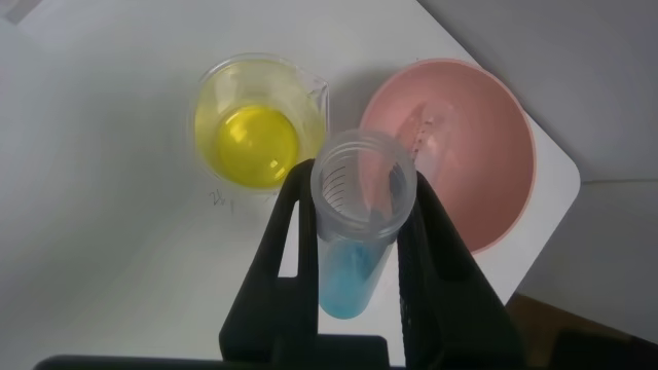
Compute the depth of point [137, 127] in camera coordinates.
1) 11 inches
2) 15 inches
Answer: 1
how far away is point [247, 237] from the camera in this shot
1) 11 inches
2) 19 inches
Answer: 1
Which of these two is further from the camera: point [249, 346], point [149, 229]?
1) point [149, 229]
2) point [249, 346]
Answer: 1
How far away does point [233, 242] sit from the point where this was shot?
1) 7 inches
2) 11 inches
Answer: 2
